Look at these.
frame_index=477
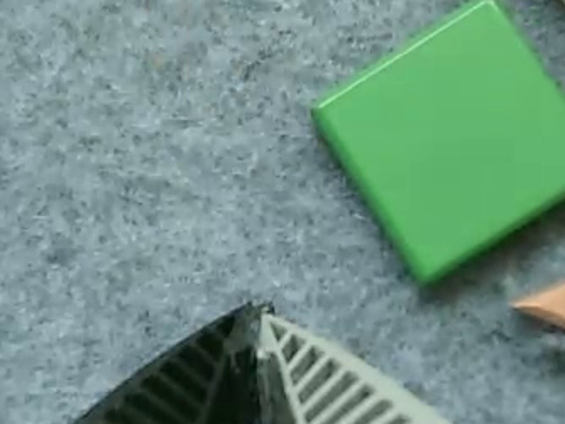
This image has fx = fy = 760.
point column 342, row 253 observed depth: 132 mm
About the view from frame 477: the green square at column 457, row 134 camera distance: 122 mm
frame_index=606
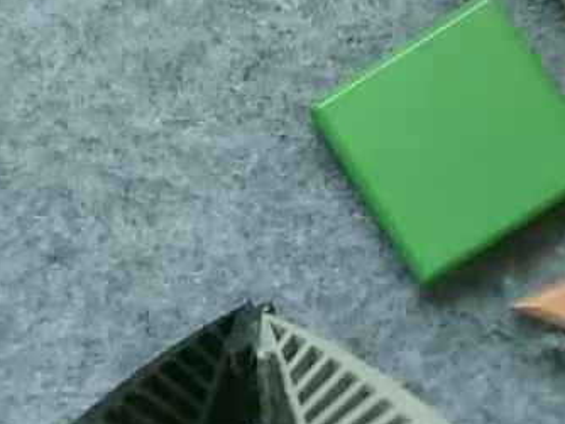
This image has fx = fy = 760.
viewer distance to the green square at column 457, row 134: 122 mm
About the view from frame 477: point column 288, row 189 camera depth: 134 mm
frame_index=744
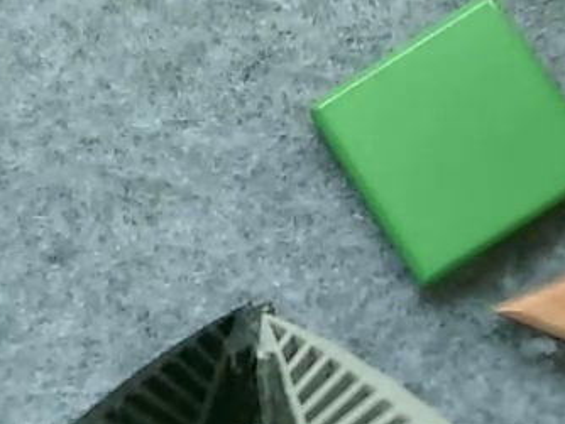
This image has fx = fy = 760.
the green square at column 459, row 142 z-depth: 122 mm
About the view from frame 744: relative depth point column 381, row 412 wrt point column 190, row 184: -38 mm
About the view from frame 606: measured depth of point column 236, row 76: 136 mm
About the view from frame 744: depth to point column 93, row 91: 139 mm
